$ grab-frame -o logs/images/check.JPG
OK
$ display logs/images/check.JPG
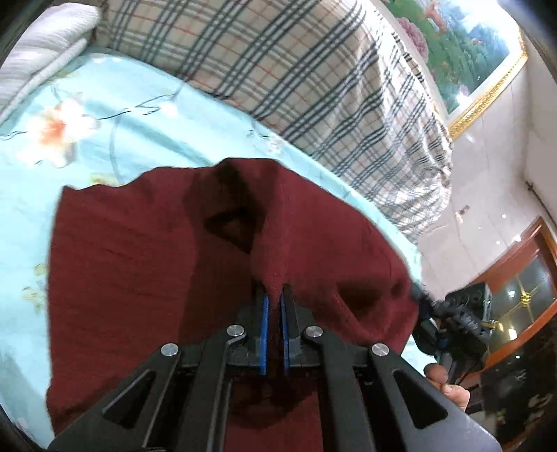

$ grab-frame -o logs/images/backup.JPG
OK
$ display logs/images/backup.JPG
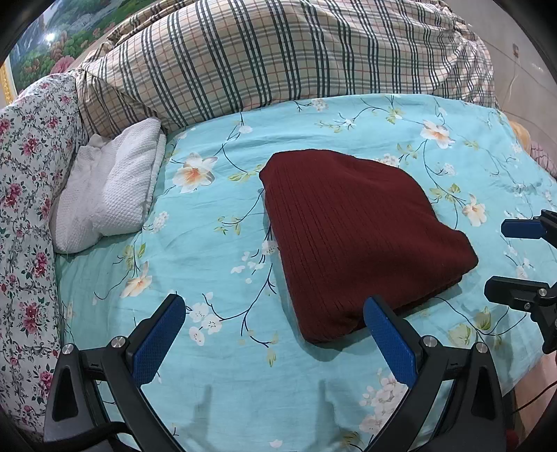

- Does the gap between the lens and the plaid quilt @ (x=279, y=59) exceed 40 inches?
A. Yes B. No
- B
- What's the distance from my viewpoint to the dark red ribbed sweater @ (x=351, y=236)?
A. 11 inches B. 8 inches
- B
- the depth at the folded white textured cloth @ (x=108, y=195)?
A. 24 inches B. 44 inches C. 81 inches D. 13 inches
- D
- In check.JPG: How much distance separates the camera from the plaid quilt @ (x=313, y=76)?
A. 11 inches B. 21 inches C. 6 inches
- A
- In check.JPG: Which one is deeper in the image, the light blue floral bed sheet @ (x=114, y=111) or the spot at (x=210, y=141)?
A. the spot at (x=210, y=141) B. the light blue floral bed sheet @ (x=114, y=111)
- A
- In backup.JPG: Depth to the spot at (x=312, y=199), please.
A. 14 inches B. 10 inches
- B
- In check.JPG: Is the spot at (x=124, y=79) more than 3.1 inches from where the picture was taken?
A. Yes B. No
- A
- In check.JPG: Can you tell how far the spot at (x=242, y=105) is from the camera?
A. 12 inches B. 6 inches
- A
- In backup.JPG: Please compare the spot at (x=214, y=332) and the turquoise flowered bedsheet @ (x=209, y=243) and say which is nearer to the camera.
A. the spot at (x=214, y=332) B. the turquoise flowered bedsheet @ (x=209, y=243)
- A
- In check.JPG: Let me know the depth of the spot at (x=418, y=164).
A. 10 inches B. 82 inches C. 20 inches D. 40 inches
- C
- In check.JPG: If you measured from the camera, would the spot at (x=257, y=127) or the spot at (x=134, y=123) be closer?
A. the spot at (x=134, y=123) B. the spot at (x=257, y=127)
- A
